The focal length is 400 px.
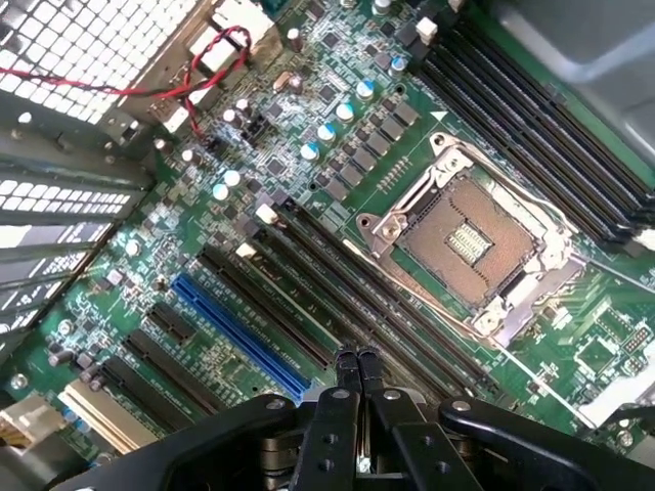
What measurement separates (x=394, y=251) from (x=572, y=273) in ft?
0.281

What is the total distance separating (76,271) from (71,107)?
9.6cm

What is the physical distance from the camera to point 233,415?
0.097 m

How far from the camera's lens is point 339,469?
0.242 feet

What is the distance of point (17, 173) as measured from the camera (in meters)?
0.126

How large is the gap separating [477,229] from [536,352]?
0.073m

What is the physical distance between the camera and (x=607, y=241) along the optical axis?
200 mm

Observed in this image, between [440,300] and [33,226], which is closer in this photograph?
[33,226]

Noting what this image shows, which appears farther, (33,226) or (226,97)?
(226,97)

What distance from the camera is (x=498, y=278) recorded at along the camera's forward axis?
0.681ft

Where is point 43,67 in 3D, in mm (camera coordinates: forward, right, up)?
(130, -93, 60)

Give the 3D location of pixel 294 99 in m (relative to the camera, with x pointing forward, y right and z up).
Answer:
(0.207, -0.017, 0.077)

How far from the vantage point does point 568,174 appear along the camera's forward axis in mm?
201

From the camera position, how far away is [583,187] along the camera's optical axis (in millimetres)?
201

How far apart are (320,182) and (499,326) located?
4.60 inches

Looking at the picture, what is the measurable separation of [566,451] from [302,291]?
14.4 centimetres

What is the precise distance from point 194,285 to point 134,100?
9.2cm

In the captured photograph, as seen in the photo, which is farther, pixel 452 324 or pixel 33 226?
pixel 452 324

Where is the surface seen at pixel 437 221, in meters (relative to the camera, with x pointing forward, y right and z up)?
(0.207, 0.057, 0.015)

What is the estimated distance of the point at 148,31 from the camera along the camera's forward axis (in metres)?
0.158

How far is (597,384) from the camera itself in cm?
21.1
